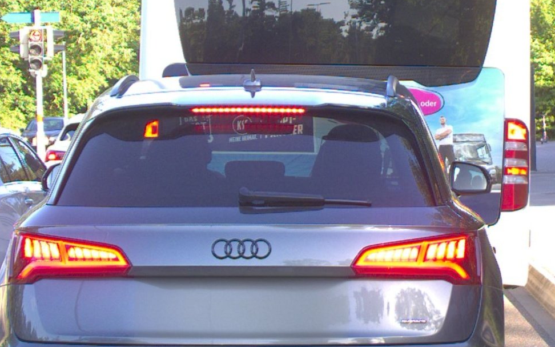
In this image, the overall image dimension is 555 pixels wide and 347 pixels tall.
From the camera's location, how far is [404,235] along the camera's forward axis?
21.8 ft

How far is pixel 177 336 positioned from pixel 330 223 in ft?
2.09

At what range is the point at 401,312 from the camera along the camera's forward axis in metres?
6.59

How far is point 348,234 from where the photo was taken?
21.9 feet

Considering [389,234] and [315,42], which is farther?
[315,42]

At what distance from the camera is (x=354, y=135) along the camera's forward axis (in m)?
6.97

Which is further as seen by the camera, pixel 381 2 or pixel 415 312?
pixel 381 2

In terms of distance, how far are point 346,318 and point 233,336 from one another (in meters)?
0.38

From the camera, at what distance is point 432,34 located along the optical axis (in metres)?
12.3

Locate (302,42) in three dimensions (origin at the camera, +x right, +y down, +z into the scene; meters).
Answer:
(0.16, -0.82, 12.34)

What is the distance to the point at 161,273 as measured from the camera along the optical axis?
657cm

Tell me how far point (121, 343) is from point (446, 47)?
6.10 m

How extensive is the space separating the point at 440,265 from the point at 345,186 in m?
0.42

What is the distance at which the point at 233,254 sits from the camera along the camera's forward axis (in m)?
6.62

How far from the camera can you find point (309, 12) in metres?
12.3

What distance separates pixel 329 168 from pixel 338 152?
14 cm

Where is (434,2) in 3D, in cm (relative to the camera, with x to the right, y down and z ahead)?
(99, -107, 1229)

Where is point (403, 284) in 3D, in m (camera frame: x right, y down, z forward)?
(0.43, 0.38, 6.68)

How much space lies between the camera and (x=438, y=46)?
12290 millimetres

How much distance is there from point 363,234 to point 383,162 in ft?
0.91

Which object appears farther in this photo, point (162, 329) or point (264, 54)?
point (264, 54)
